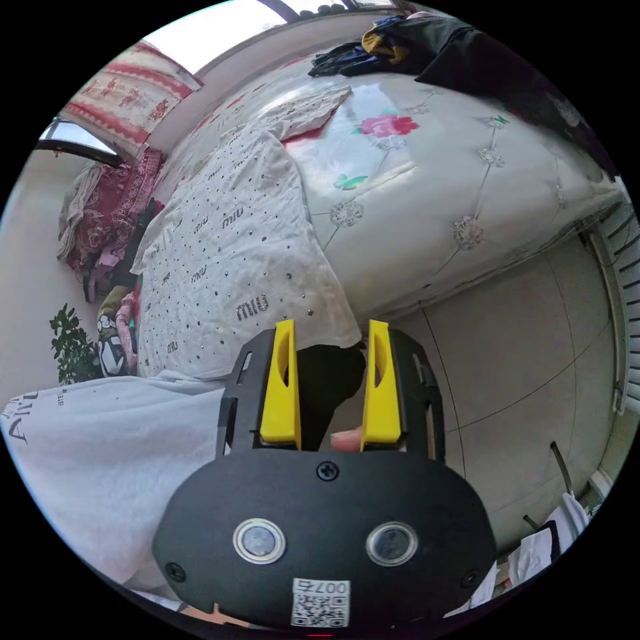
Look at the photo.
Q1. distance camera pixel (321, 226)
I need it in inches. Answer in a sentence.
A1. The depth of pixel (321, 226) is 6.6 inches.

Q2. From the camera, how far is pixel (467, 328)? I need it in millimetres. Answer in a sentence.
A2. The distance from the camera to pixel (467, 328) is 699 millimetres.

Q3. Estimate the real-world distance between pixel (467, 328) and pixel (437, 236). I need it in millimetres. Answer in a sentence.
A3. The real-world distance between pixel (467, 328) and pixel (437, 236) is approximately 804 millimetres.

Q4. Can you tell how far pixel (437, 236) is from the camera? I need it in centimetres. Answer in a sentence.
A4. The depth of pixel (437, 236) is 13.5 centimetres.

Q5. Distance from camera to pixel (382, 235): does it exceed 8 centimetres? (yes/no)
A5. Yes

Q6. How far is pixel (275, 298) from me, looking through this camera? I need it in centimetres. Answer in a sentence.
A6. The depth of pixel (275, 298) is 18.8 centimetres.

